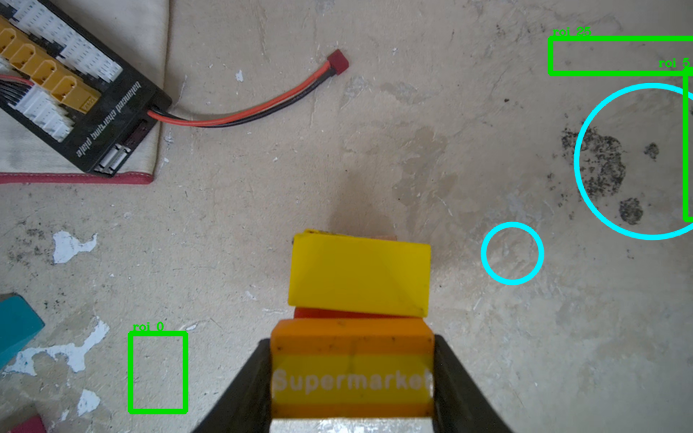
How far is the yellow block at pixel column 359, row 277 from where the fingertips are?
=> roughly 0.028 meters
